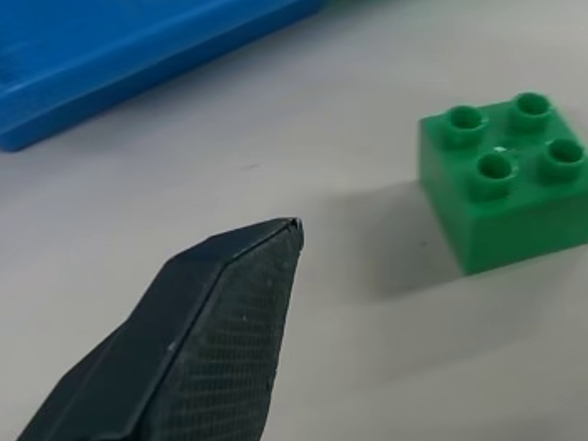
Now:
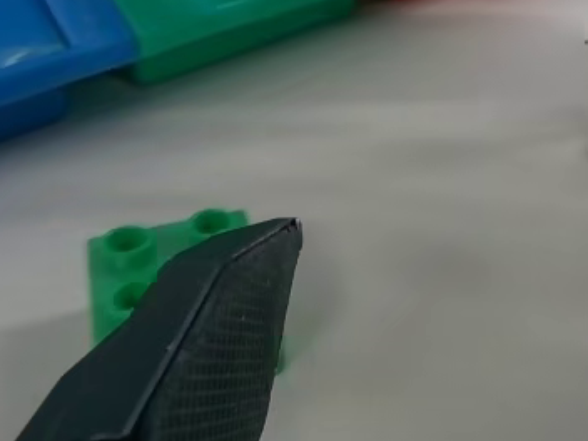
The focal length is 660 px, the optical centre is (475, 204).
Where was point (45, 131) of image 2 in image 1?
[306, 24]
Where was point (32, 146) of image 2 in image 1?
[300, 38]
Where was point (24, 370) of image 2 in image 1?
[373, 236]
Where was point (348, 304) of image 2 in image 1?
out of view
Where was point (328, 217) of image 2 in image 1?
out of view
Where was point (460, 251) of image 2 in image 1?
out of view
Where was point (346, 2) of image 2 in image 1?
out of view
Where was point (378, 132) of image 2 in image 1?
out of view
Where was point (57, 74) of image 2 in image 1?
out of view
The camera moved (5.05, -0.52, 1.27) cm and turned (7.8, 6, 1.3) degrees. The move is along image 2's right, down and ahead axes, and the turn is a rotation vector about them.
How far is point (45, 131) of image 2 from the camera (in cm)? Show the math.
In image 1: (306, 24)
Lens distortion: small
With the camera's turn undone = (306, 24) rotated by (-7.8, -6, -1.3) degrees = (233, 118)
Disparity in x = 233 - 45 = 188 px
Pixels from centre = 233 - 475 = -242 px
Depth = (focal length * move right - pixels from centre * move ahead) / disparity = (660 * 5.05 - (-242) * 1.27) / 188 = (3333 - (-307.34)) / 188 = 3640.34 / 188 = 19.4 cm
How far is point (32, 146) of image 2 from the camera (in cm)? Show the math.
In image 1: (300, 38)
Lens distortion: too large to triangulate
Depth by eye ~ 18.3 cm
